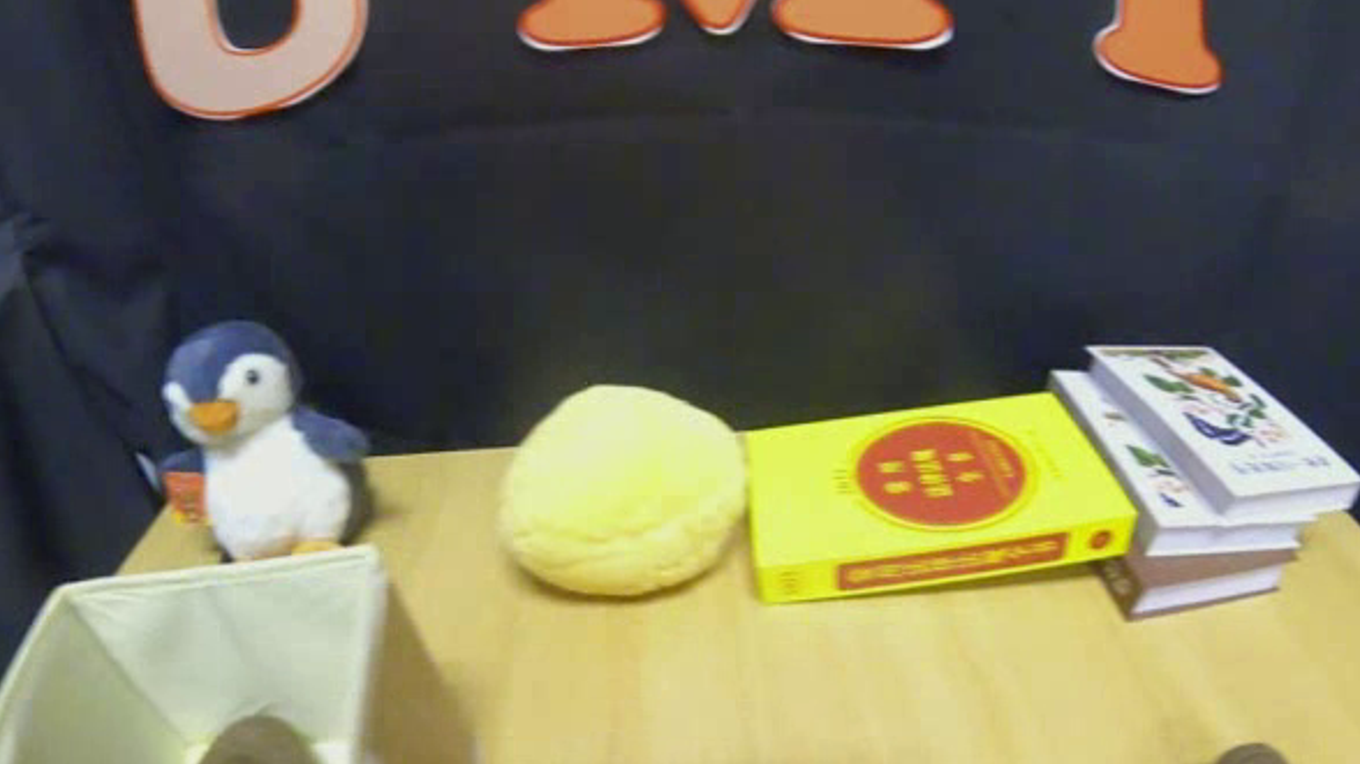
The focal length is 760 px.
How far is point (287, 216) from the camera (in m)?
0.69
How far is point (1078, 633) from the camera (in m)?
0.45
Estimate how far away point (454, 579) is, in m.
0.54
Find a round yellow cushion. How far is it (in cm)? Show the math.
Pixel: (621, 489)
Opposite edges: (501, 481), (747, 506)
Apparent size = √((747 − 501)² + (506 − 481)²) = 247 px
True size ≈ 16.1 cm
Distance from the camera = focal length × true size / apparent size = 760 × 16.1 / 247 = 49.5 cm
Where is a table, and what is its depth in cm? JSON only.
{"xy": [648, 737], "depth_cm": 40.9}
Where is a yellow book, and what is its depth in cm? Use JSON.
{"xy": [937, 496], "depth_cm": 50.0}
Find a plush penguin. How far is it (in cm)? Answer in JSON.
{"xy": [255, 447], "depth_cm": 50.6}
